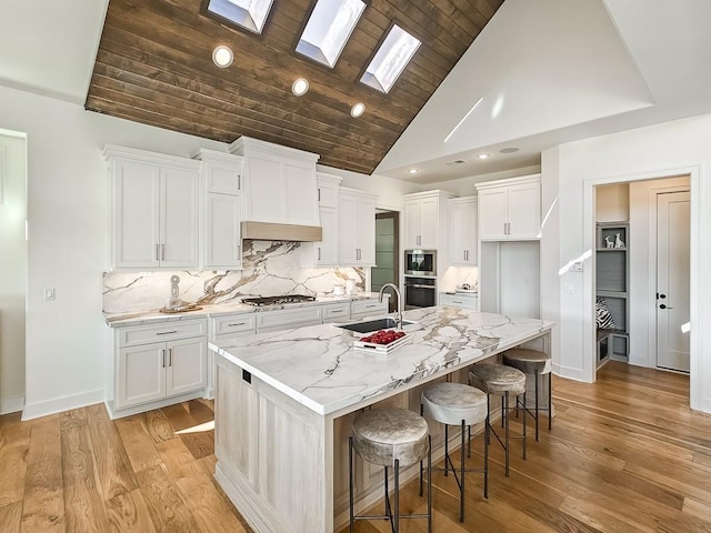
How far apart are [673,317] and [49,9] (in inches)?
275

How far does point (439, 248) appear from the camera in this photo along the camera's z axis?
584 centimetres

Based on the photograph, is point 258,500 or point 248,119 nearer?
point 258,500

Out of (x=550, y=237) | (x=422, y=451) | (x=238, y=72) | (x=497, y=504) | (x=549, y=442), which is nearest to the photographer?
(x=422, y=451)

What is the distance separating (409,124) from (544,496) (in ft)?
14.9

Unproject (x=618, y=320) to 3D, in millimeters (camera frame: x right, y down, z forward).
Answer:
(3728, 765, 5109)

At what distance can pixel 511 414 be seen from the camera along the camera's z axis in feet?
11.0

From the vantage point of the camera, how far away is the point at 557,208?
443 centimetres

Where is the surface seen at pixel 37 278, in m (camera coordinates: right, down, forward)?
(-2.87, 0.11, 3.24)

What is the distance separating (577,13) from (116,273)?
17.1 feet

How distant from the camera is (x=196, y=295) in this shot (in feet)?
13.7

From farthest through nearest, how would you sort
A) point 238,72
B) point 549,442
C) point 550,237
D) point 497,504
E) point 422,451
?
point 550,237, point 238,72, point 549,442, point 497,504, point 422,451

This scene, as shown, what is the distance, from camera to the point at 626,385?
13.4ft

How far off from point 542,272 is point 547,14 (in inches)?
112

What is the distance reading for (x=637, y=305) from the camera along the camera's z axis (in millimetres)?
4797

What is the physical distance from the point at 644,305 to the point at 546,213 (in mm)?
1837

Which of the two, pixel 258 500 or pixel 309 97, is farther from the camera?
pixel 309 97

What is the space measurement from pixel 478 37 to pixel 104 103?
4095 mm

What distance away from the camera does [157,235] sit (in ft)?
11.7

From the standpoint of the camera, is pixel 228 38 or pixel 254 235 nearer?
pixel 228 38

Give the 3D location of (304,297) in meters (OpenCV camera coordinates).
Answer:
(-0.67, 0.41, 4.80)

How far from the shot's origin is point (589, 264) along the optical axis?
4.16 m

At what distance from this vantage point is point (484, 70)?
4246 millimetres
